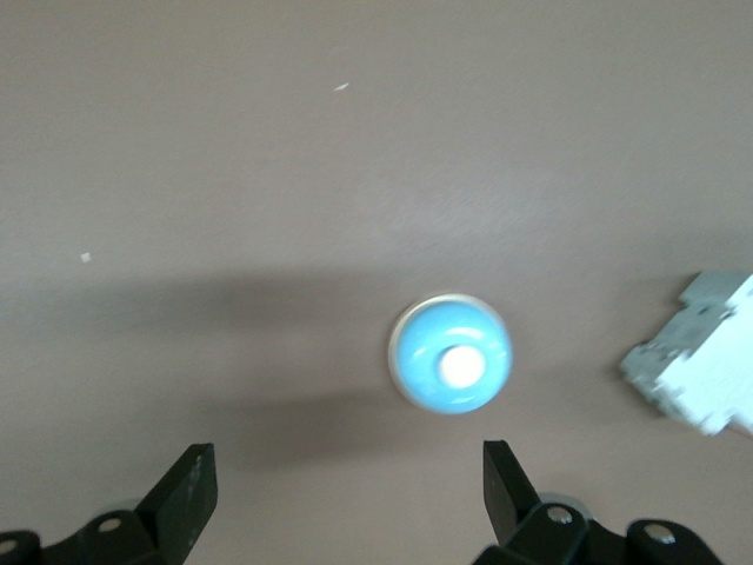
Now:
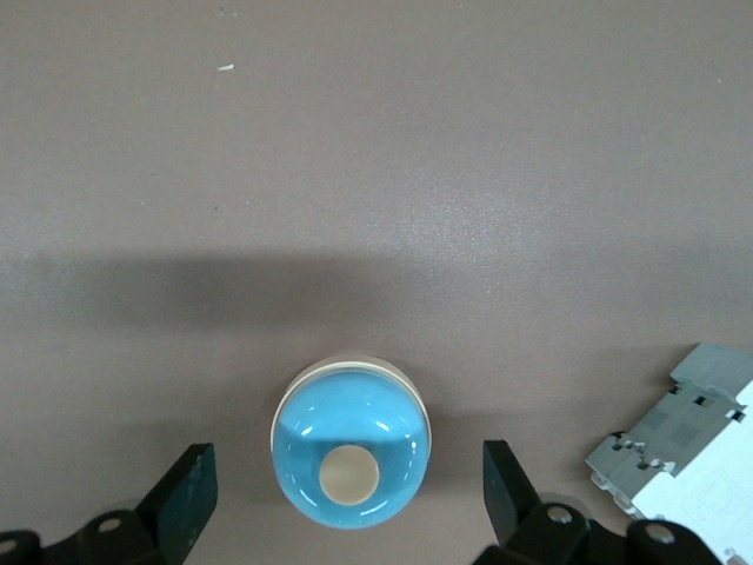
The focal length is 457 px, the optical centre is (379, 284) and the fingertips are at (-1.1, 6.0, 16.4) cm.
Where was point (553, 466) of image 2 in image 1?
[594, 371]
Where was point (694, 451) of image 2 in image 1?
[699, 342]
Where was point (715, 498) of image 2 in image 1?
[716, 375]
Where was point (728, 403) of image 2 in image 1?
[723, 308]
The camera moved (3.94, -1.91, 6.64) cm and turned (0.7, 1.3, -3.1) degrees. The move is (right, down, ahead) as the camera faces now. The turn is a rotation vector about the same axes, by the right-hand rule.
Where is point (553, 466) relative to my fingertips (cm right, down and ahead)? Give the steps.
In image 1: (594, 371)
Lens distortion: small
Without the rotation = (594, 371) rotated by (-0.7, -1.3, 3.1) degrees = (577, 387)
Parallax in y = 387 - 466 = -79 px
Pixels from centre = 387 - 284 = 103 px
Depth = (focal length * move down - pixels from centre * move ahead) / parallax = (457 * (-1.91) - 103 * 6.64) / (-79) = (-872.87 - 683.92) / (-79) = -1556.79 / (-79) = 19.7 cm
Right of the camera = (x - centre x) * depth / focal length = (553 - 379) * 19.7 / 457 = 7.5 cm
Down from the camera = (y - centre y) * depth / focal length = (466 - 284) * 19.7 / 457 = 7.8 cm
Offset = (right, down, depth) - fingertips = (7.5, 7.8, 19.7) - (-1.1, 6.0, 16.4) = (8.6, 1.8, 3.3) cm
If I closed now, would that point be between the fingertips? no
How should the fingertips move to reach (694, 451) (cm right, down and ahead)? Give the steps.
In image 1: (699, 342)
Lens distortion: small
Without the rotation = (699, 342) rotated by (-0.7, -1.3, 3.1) degrees = (681, 363)
Parallax in y = 363 - 451 = -88 px
Pixels from centre = 363 - 284 = 79 px
Depth = (focal length * move down - pixels from centre * move ahead) / parallax = (457 * (-1.91) - 79 * 6.64) / (-88) = (-872.87 - 524.56) / (-88) = -1397.43 / (-88) = 15.9 cm
Right of the camera: about 11.1 cm
Down from the camera: about 5.9 cm
Offset = (right, down, depth) - fingertips = (11.1, 5.9, 15.9) - (-1.1, 6.0, 16.4) = (12.2, -0.1, -0.5) cm
If I closed now, would that point be between the fingertips? no
